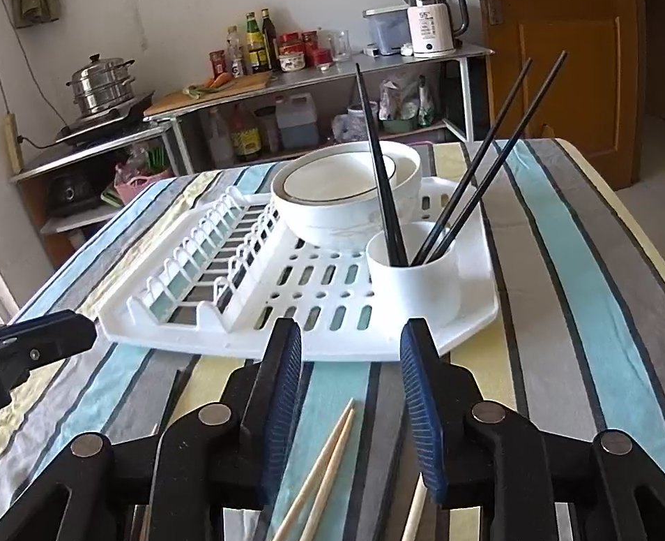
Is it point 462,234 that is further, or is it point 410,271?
point 462,234

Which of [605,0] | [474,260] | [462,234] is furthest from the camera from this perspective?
[605,0]

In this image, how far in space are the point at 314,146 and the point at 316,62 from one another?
1.144ft

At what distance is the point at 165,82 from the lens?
1.628 meters

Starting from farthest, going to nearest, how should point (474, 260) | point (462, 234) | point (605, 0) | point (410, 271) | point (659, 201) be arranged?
1. point (659, 201)
2. point (605, 0)
3. point (462, 234)
4. point (474, 260)
5. point (410, 271)

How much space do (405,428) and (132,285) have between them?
0.343m

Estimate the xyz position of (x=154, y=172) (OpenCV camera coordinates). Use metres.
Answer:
(-0.633, -0.335, 1.401)

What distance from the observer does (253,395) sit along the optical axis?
90mm

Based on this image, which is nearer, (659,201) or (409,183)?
(409,183)

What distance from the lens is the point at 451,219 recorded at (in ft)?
1.451

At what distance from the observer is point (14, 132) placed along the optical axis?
4.137 feet

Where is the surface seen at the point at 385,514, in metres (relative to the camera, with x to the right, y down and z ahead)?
(0.029, 0.142, 0.219)

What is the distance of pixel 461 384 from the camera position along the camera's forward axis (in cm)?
9.3

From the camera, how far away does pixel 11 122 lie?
1233 mm

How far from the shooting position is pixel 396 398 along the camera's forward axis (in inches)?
11.36

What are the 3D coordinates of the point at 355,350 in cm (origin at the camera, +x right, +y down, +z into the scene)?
(1.7, 6.0, 31.7)

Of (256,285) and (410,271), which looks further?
(256,285)

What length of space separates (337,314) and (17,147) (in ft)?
5.343

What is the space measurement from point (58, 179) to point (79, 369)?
1494 mm

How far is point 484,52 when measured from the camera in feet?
3.996

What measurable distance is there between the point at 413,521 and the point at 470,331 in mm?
144

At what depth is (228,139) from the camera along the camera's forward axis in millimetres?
1645

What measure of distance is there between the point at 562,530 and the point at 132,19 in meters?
2.015
